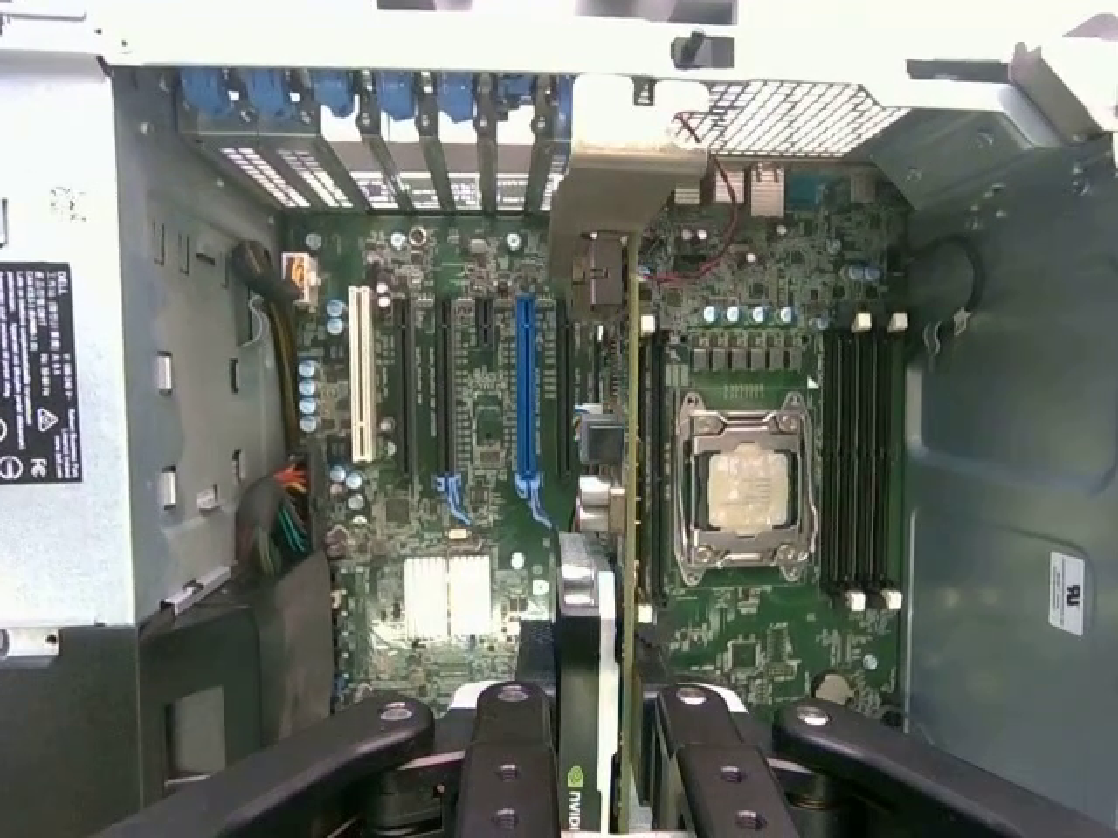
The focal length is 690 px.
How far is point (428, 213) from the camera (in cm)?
34.7
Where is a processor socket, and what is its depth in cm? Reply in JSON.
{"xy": [743, 461], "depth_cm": 36.1}
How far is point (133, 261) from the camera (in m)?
0.208
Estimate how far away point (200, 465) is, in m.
0.253
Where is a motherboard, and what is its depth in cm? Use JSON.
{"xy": [456, 379], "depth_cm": 35.1}
